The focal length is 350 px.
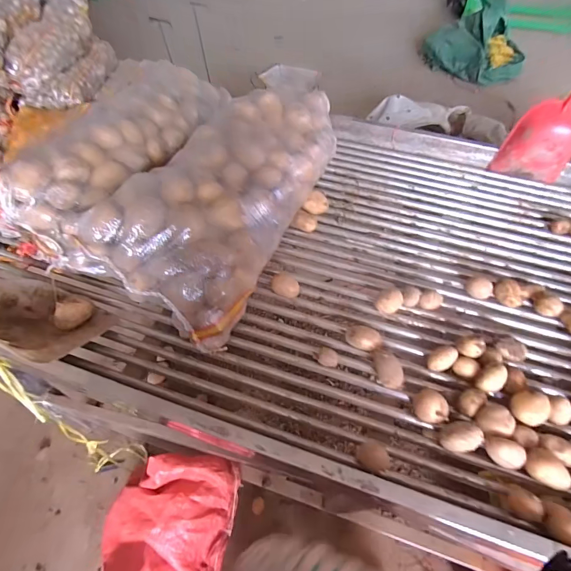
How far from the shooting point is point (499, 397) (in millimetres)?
647

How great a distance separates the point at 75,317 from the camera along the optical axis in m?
0.671

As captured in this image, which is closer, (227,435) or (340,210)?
(227,435)

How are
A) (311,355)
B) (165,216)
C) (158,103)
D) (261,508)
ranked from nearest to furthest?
(165,216) → (311,355) → (158,103) → (261,508)

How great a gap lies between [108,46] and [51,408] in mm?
2183

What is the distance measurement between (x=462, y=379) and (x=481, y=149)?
70.5cm

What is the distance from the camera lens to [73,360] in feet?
2.048

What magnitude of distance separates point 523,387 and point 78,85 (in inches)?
95.71

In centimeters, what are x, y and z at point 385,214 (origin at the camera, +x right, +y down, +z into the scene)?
(26.3, -18.7, 91.7)

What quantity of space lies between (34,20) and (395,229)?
220.9cm

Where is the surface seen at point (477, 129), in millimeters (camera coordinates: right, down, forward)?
(1132, -920, 2050)

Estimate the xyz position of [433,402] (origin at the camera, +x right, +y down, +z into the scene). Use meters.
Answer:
(0.255, 0.201, 0.599)

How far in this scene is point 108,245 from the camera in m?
0.588

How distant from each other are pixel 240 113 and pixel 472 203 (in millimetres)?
671

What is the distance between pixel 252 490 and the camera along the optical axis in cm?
123.1

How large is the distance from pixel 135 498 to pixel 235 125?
3.072ft

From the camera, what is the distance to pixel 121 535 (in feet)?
2.913

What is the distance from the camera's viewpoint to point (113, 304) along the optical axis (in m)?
0.722

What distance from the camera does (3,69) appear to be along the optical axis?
171.7cm

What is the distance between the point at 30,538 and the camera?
1185mm

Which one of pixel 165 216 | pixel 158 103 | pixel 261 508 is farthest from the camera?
pixel 261 508

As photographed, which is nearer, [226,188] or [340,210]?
[226,188]

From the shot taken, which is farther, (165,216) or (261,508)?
(261,508)
